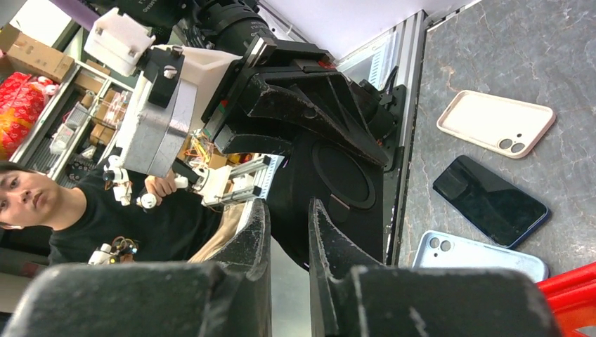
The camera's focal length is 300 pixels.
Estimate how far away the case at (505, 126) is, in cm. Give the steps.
True size ≈ 15.4 cm
Edge pixels: (444, 111), (542, 135)
Size in pixels = √((542 - 444)² + (135 - 111)²) = 101 px
Depth = focal length · true size / size in pixels = 300 · 15.4 / 101 = 45.7 cm
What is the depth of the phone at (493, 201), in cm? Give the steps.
True size ≈ 14.4 cm
Edge pixels: (450, 165), (531, 233)
Size in pixels = √((531 - 450)² + (233 - 165)²) = 106 px
Depth = focal length · true size / size in pixels = 300 · 14.4 / 106 = 40.8 cm
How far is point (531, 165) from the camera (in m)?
0.381
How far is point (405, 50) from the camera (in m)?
0.678
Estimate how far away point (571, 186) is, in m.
0.340
